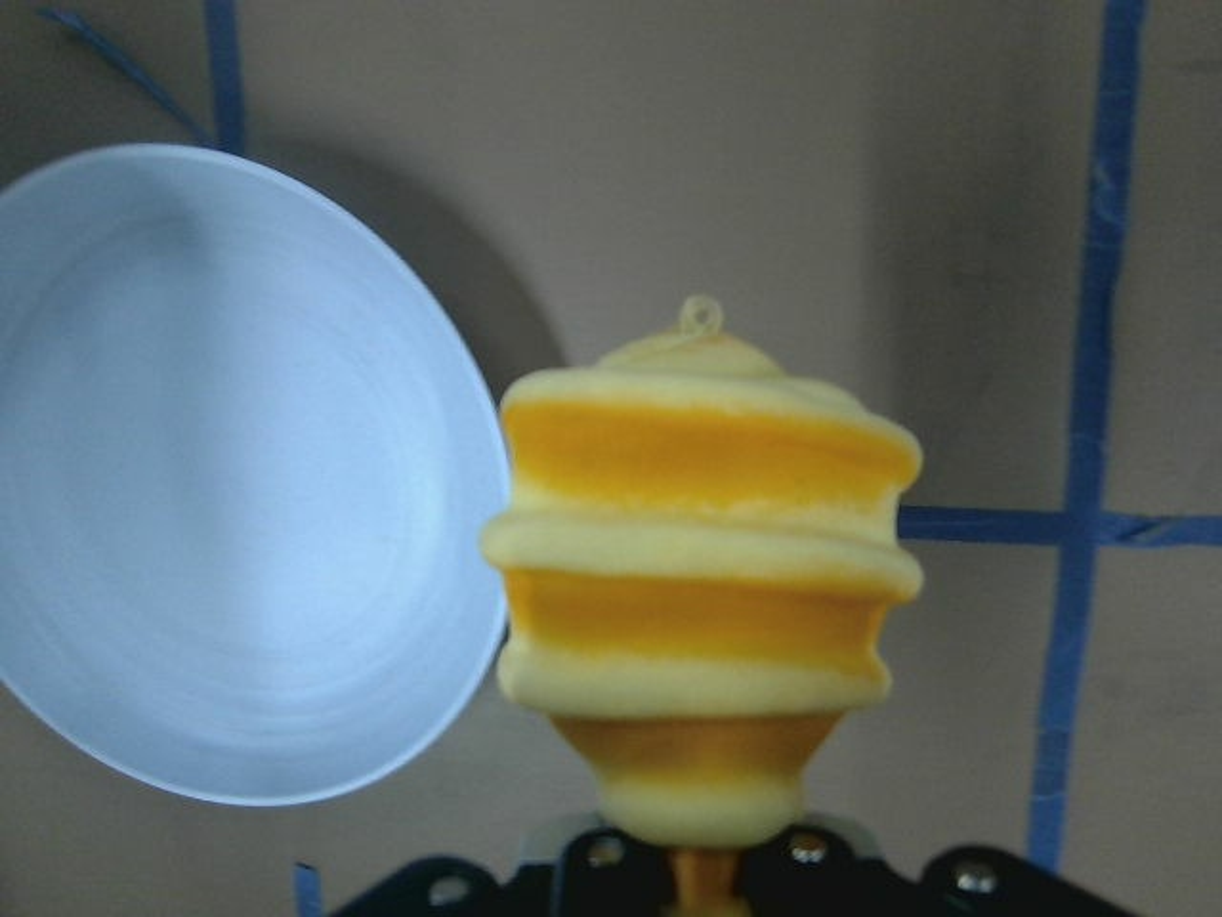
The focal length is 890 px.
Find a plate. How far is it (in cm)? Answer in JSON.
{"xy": [212, 478], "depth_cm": 28.6}
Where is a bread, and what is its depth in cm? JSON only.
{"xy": [705, 575], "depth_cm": 11.0}
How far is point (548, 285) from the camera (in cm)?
25.3
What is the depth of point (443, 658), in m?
0.28
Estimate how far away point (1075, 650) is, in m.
0.25
